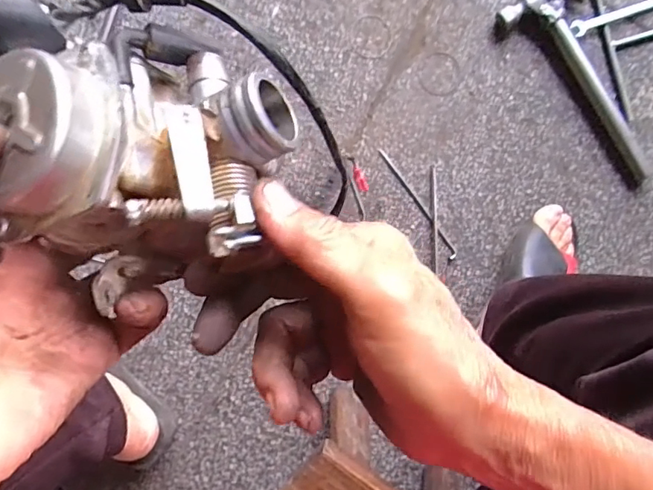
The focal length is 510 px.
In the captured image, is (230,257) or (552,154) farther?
(552,154)

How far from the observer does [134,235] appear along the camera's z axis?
0.217m

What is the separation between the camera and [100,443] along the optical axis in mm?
491

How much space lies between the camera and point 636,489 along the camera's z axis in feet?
0.543

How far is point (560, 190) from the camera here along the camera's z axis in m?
0.629

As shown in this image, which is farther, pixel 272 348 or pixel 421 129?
pixel 421 129

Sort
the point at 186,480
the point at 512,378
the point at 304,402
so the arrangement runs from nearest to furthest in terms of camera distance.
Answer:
the point at 512,378 → the point at 304,402 → the point at 186,480

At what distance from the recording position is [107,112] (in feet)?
0.565

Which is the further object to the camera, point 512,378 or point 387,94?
point 387,94

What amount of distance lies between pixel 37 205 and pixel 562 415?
18.6cm

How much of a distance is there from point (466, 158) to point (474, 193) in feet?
0.151

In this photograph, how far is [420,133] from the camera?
630 mm

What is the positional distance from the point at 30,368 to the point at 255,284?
84mm

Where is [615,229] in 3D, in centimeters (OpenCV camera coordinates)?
(38.1, -2.0, 63.0)

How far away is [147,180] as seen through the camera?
0.186 metres

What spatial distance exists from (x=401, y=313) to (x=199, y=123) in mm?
96

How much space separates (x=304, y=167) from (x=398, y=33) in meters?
0.205

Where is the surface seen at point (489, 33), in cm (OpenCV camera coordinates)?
(20.8, -26.9, 62.3)

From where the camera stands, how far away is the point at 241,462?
64.9cm

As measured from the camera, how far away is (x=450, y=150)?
62.9 cm

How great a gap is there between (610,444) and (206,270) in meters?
0.161

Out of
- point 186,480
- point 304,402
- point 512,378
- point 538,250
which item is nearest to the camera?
point 512,378

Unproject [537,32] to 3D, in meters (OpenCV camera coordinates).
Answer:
(0.267, -0.269, 0.612)
